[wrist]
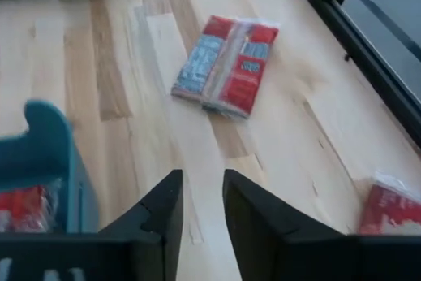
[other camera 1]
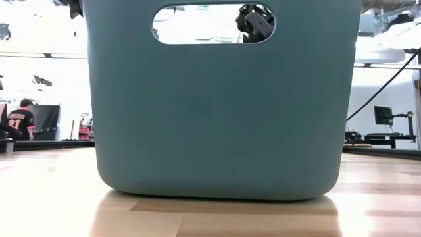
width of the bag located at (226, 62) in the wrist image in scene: 10.3 cm.
